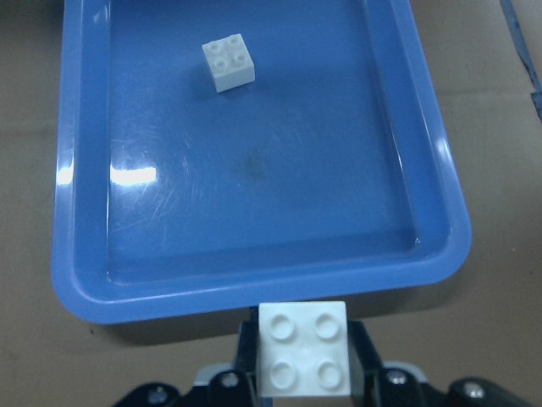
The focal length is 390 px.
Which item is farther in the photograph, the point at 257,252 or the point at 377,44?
the point at 377,44

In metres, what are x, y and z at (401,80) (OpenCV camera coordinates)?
(0.096, -0.091, 0.293)

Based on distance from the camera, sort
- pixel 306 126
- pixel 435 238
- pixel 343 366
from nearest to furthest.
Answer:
1. pixel 343 366
2. pixel 435 238
3. pixel 306 126

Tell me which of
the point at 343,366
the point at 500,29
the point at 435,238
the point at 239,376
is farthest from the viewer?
the point at 500,29

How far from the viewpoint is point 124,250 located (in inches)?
10.80

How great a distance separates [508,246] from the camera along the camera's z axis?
278 mm

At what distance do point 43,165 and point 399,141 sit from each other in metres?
0.268

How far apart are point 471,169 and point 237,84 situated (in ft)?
0.626

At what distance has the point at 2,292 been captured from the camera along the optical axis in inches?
10.45

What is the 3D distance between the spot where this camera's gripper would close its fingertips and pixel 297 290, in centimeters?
7.7

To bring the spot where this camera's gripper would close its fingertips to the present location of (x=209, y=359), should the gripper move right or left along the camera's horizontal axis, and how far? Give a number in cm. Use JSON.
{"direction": "left", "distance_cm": 5.2}

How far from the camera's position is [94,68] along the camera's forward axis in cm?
30.3

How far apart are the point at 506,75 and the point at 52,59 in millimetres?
375

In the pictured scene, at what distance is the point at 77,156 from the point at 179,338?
0.459ft

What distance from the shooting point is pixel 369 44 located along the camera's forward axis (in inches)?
12.91

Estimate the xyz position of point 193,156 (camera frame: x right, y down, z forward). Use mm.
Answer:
(-60, -36, 297)

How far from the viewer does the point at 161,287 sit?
259 mm

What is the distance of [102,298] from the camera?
23.9 cm

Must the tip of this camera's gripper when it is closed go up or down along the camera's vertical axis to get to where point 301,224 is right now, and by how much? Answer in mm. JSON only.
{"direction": "up", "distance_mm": 43}

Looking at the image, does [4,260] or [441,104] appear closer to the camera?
[4,260]

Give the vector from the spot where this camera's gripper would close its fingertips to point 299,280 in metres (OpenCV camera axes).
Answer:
(0.004, -0.011, 0.078)

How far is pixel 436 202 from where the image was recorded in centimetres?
26.1

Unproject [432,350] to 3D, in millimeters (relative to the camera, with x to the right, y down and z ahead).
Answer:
(104, 96, 256)

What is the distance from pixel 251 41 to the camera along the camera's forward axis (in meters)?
0.330

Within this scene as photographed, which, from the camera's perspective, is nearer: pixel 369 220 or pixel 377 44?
pixel 369 220

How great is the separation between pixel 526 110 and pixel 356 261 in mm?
188

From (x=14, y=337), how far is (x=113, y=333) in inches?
2.56
